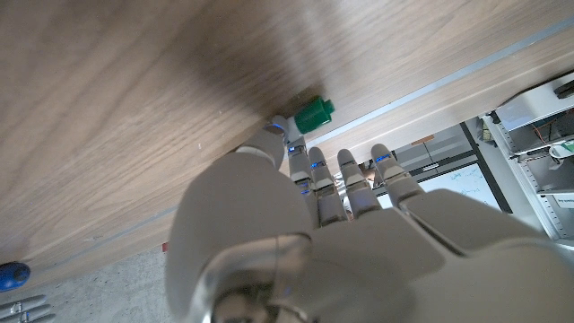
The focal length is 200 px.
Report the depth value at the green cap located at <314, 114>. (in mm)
Approx. 135 millimeters.
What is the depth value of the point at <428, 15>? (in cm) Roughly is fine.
Approx. 11 centimeters.
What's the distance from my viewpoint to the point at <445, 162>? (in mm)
Approx. 1716 millimeters.
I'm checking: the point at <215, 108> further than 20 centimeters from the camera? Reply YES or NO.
NO.
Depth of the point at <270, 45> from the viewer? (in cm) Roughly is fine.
Approx. 9 centimeters.
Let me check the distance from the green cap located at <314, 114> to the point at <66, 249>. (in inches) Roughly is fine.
Approx. 17 inches.
